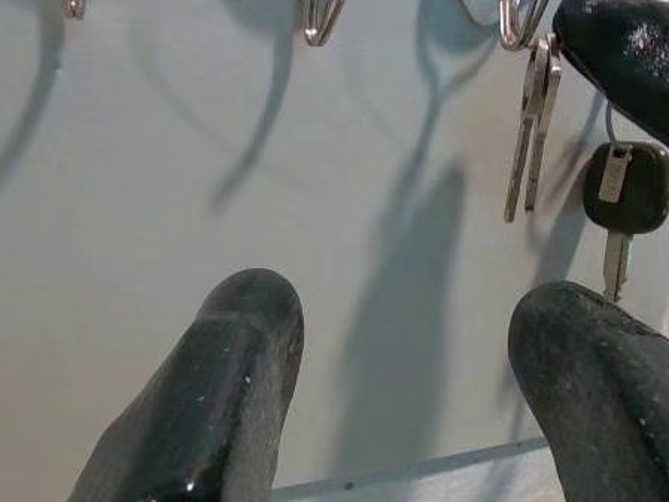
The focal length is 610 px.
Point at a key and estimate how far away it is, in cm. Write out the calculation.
Position in the image: (629, 178)
Edges: (595, 222), (663, 222)
Size in pixels = 663 - 595 = 68 px
Actual size ≈ 2.4 cm
Distance = focal length * actual size / size in pixels = 610 * 2.4 / 68 = 21.5 cm
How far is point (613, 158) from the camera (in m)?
0.229
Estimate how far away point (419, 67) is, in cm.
19.5
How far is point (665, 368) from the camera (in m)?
0.071
